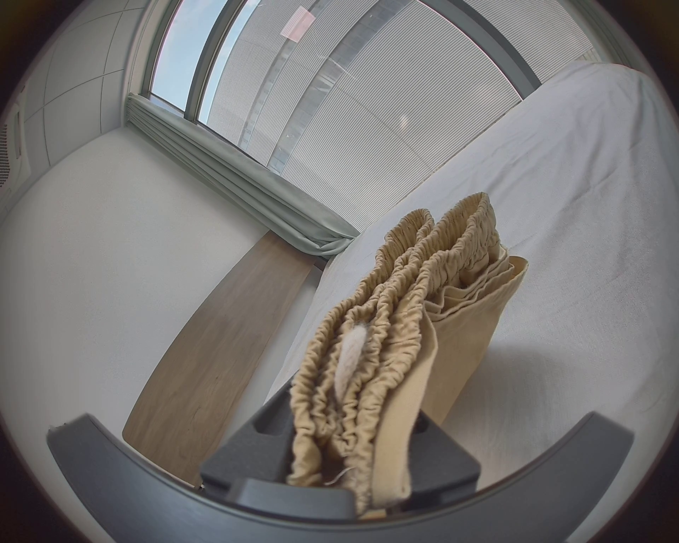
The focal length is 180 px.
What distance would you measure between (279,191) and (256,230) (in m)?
0.339

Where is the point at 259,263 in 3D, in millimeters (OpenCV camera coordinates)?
(-478, -49, 1044)

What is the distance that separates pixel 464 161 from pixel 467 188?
0.759 ft

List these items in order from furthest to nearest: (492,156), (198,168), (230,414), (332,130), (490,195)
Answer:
(198,168) → (332,130) → (230,414) → (492,156) → (490,195)

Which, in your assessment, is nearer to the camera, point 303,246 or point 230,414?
point 230,414

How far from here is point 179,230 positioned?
877 millimetres

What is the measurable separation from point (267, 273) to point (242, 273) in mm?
147

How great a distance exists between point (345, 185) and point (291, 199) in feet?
1.122

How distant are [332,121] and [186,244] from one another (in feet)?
3.561

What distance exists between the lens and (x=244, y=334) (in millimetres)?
810

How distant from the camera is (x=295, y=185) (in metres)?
1.155

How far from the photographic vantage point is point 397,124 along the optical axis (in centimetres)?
76.1

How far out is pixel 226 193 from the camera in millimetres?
1060

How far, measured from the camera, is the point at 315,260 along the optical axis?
50.66 inches

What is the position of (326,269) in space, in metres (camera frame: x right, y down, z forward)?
(-0.084, -0.014, 1.209)

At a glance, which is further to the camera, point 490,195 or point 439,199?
point 439,199

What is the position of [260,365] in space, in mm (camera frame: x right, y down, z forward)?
(-389, 461, 806)

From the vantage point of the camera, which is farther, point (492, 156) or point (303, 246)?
point (303, 246)

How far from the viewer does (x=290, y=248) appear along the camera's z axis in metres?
1.222

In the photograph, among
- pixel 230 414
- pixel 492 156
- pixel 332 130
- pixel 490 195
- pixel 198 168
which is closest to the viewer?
pixel 490 195

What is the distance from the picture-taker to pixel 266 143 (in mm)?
1001

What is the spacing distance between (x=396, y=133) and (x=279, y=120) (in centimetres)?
69.3

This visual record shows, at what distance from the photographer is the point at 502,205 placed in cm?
29.7
